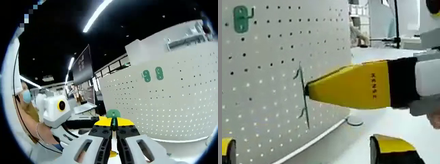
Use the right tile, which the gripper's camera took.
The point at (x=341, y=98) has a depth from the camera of 11 centimeters.
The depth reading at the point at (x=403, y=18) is 486 centimeters.
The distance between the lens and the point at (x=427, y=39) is 16 centimeters.
